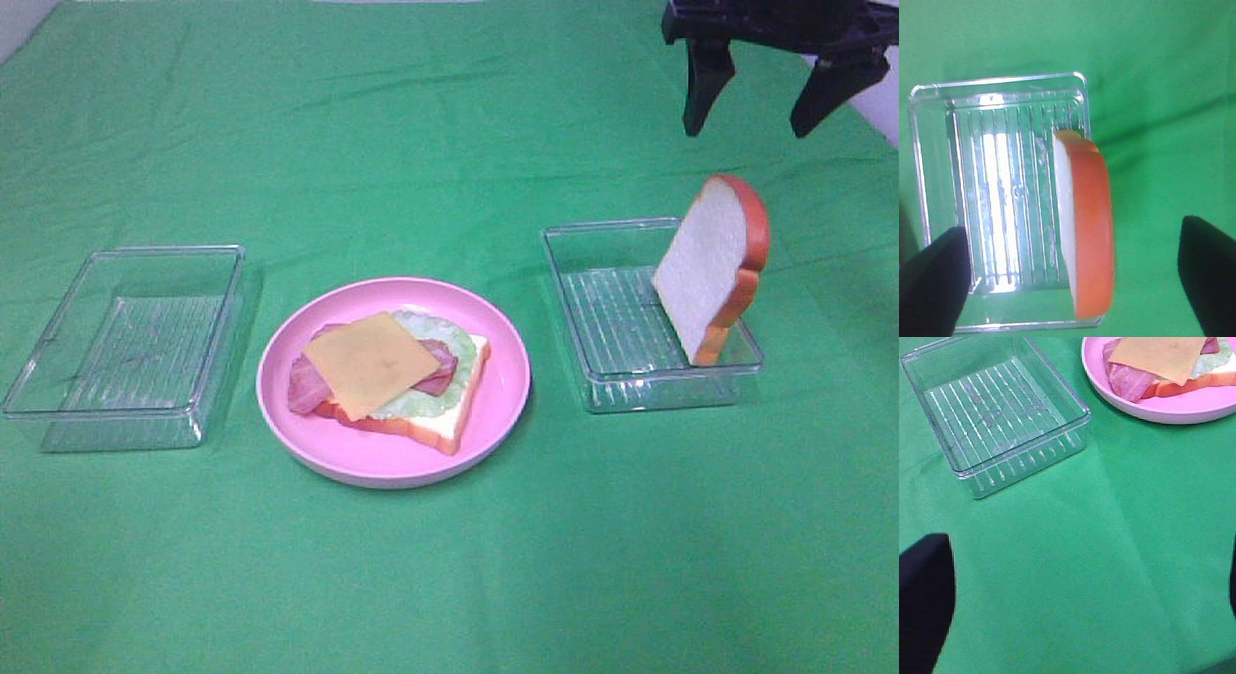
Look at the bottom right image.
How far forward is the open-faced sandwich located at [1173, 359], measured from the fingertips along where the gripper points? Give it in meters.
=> about 0.394 m
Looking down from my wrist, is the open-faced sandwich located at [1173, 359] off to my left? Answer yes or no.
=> no
